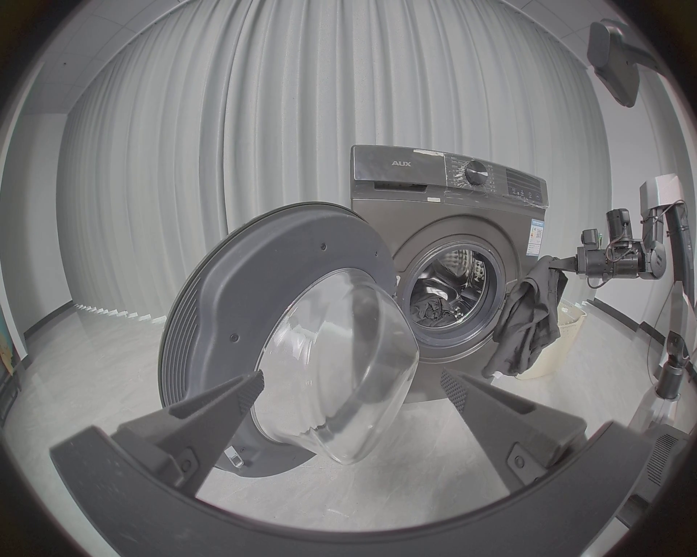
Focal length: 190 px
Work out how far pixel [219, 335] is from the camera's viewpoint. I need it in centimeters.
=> Roughly 13.5 centimeters from the viewpoint.
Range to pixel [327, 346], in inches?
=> The depth is 8.3 inches.
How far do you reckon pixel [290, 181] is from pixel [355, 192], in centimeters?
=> My estimate is 62.6 centimeters.
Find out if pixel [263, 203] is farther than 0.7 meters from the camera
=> Yep.
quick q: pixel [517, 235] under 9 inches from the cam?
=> Nope.
